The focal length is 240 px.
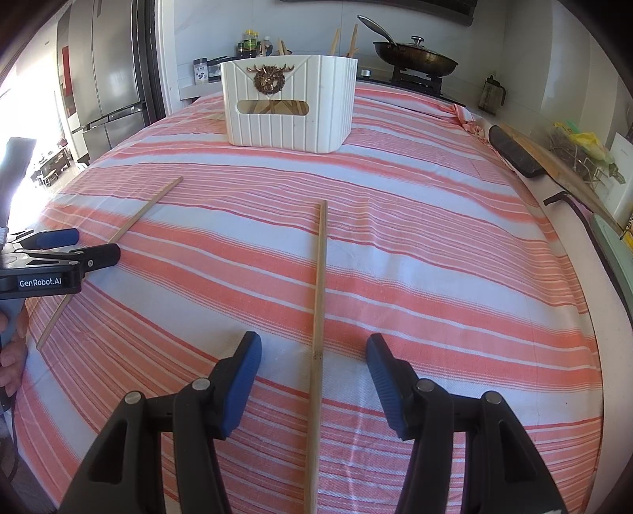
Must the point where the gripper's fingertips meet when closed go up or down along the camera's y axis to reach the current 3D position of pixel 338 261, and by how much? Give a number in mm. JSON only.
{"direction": "up", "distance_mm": 44}

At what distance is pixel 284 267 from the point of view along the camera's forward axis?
15.4 cm

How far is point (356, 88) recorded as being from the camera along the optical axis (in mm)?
498

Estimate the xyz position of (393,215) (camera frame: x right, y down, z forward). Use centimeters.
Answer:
(6.8, -4.9, 19.3)

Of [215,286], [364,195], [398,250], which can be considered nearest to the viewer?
[215,286]

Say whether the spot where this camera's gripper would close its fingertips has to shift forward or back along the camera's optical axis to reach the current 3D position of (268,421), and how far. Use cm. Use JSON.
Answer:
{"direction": "back", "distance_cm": 3.3}

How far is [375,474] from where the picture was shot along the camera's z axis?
3.11 inches

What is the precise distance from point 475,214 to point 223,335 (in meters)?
0.250

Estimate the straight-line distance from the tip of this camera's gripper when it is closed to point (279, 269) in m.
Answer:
0.051

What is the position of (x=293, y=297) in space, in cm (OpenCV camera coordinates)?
(-1.1, 1.4, 14.0)

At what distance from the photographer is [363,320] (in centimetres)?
13.2

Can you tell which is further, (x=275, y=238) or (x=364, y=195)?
(x=364, y=195)

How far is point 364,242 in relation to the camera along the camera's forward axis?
17.1cm

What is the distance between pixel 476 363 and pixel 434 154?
301 millimetres

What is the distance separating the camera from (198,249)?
162mm

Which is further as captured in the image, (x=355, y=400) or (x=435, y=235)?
(x=435, y=235)

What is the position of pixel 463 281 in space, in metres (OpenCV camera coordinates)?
(0.110, 0.006, 0.151)

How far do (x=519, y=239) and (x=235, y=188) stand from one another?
11.55 inches

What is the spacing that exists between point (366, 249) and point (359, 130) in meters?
0.270

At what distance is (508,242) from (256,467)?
0.266 m

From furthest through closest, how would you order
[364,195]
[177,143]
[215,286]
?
[177,143], [364,195], [215,286]

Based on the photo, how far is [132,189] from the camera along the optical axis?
22.5 cm

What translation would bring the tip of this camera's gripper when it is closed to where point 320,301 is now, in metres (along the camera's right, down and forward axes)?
(0.003, -0.020, 0.010)

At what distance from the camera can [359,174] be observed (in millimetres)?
235

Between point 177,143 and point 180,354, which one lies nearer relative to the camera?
point 180,354

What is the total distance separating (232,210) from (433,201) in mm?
188

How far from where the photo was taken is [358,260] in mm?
160
